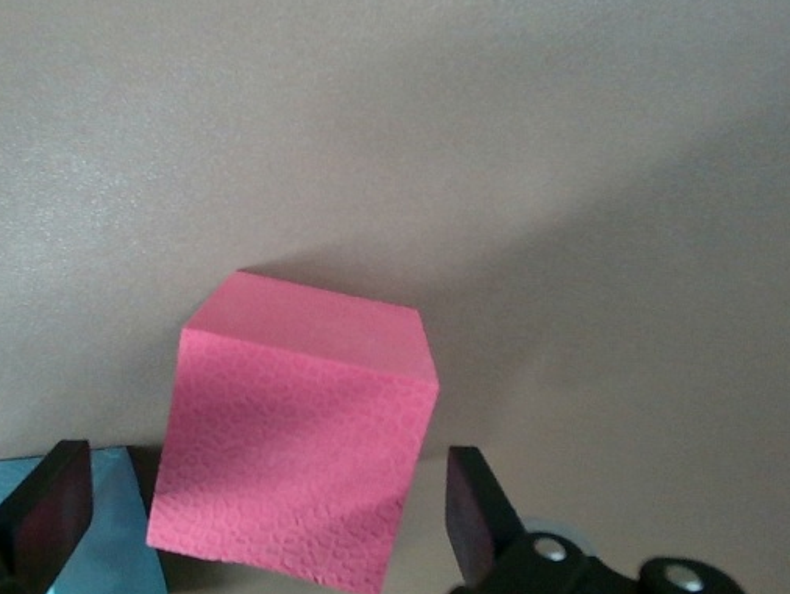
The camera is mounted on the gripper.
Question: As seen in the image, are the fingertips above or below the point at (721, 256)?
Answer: below

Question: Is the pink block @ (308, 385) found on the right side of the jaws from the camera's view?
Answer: yep

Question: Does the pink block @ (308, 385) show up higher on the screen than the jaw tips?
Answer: yep

